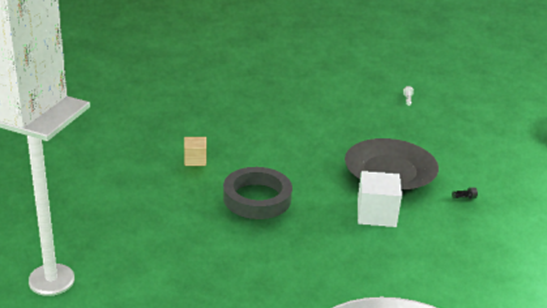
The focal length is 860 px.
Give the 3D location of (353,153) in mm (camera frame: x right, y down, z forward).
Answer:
(131, -1, 1430)

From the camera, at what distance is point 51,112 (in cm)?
98.9

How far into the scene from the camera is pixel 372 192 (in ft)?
4.146

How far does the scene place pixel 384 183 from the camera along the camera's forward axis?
1.285 metres

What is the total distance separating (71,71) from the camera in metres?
1.658

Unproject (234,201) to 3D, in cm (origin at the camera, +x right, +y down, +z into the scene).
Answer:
(-5.9, 7.2, 128.6)

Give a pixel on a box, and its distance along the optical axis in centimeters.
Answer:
(22, 35), 91.2 centimeters

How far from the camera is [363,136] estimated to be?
1505 mm

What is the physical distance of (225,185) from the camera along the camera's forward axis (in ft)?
4.312

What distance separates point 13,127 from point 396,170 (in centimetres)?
67.4

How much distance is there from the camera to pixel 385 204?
126.9cm

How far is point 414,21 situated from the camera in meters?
1.931
